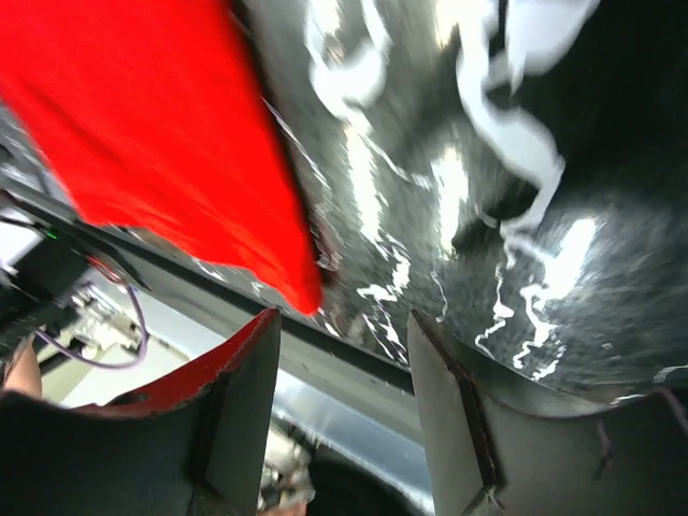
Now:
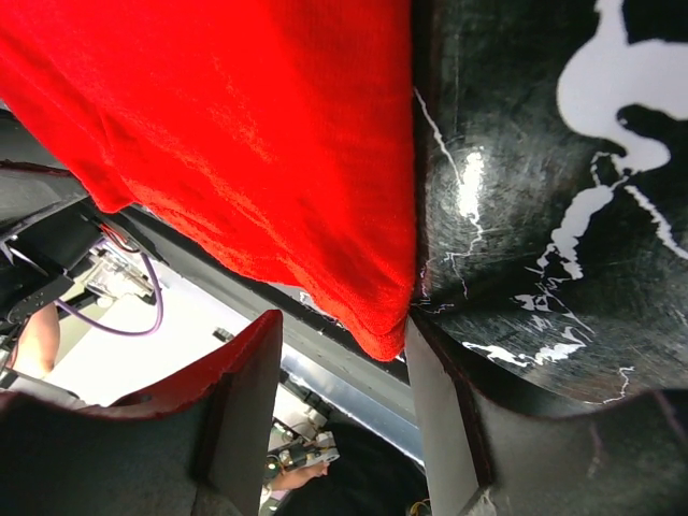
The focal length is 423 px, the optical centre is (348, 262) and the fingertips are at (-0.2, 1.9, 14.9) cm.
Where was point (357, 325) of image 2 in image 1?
[282, 283]
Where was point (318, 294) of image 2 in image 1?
[257, 267]
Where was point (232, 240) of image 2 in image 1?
[191, 230]
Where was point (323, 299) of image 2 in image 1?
[260, 271]
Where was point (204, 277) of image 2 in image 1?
[183, 297]
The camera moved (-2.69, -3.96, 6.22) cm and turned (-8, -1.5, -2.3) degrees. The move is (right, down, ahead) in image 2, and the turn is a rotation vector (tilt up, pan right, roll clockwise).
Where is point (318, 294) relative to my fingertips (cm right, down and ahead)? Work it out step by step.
Match in image 1: (257, 267)
Lens distortion: small
With the camera's turn undone = (257, 267) rotated by (8, 1.5, 2.3) degrees = (269, 204)
Parallax in y = 204 - 294 = -90 px
Pixels from centre = 204 - 262 = -58 px
Depth = (focal length * move down - pixels from centre * move ahead) / parallax = (423 * (-3.96) - (-58) * 6.22) / (-90) = (-1675.08 - (-360.76)) / (-90) = -1314.32 / (-90) = 14.6 cm
Right of the camera = (x - centre x) * depth / focal length = (318 - 348) * 14.6 / 423 = -1.0 cm
Down from the camera = (y - centre y) * depth / focal length = (294 - 262) * 14.6 / 423 = 1.1 cm
Offset = (right, down, depth) - fingertips = (-1.0, 1.1, 14.6) - (-0.2, 1.9, 14.9) = (-0.8, -0.8, -0.3) cm
Would the fingertips close on that exact spot? maybe
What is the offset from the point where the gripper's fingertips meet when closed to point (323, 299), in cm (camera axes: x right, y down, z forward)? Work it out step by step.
Match in image 1: (260, 271)
Lens distortion: small
With the camera's turn undone = (260, 271) rotated by (8, 1.5, 2.3) degrees = (272, 208)
Parallax in y = 208 - 299 = -91 px
Pixels from centre = 208 - 262 = -54 px
Depth = (focal length * move down - pixels from centre * move ahead) / parallax = (423 * (-3.96) - (-54) * 6.22) / (-91) = (-1675.08 - (-335.88)) / (-91) = -1339.2 / (-91) = 14.7 cm
Right of the camera = (x - centre x) * depth / focal length = (323 - 348) * 14.7 / 423 = -0.9 cm
Down from the camera = (y - centre y) * depth / focal length = (299 - 262) * 14.7 / 423 = 1.3 cm
Offset = (right, down, depth) - fingertips = (-0.9, 1.3, 14.7) - (-0.2, 1.9, 14.9) = (-0.7, -0.6, -0.2) cm
Would the fingertips close on that exact spot? yes
